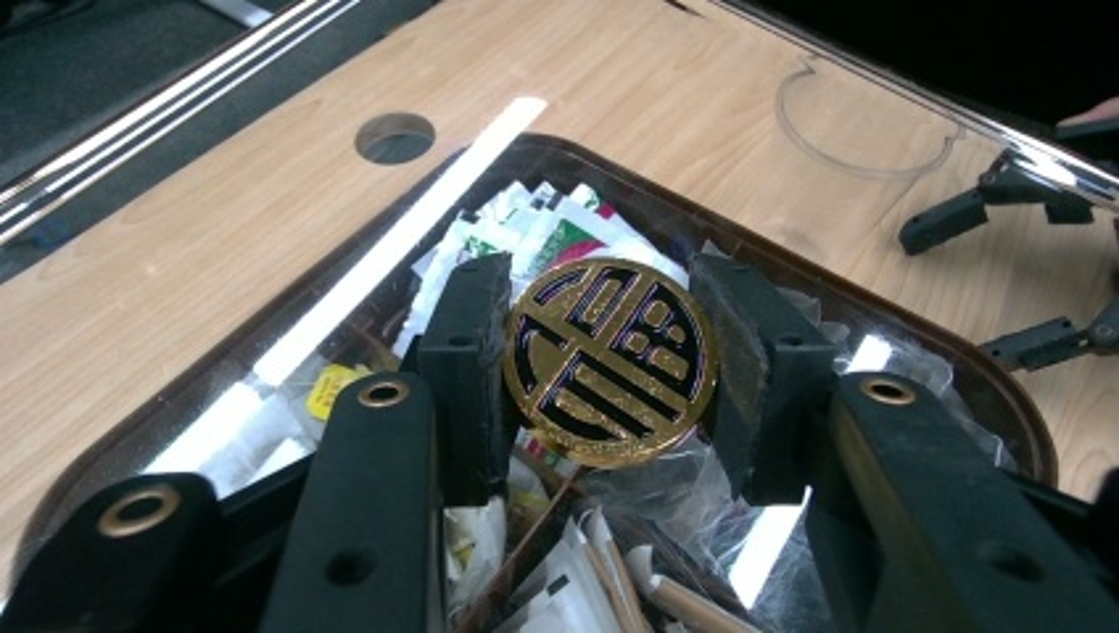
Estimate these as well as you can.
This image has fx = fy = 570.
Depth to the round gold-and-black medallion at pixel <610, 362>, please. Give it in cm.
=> 9.4 centimetres
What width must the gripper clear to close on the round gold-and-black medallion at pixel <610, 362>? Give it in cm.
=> 3.6 centimetres
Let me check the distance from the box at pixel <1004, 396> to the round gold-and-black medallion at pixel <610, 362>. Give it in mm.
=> 185 millimetres
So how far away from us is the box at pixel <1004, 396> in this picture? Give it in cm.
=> 20.1 centimetres
